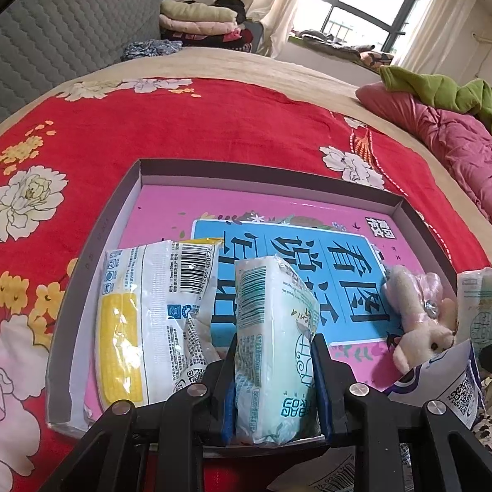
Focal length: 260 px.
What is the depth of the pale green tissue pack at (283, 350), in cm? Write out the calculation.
True size ≈ 2.8 cm
Opposite edges: (236, 350), (310, 350)
Size in pixels = 310 - 236 = 74 px
Depth = focal length × true size / size in pixels = 260 × 2.8 / 74 = 9.8 cm
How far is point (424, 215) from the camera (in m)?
0.33
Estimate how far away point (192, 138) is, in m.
0.27
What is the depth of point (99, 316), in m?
0.11
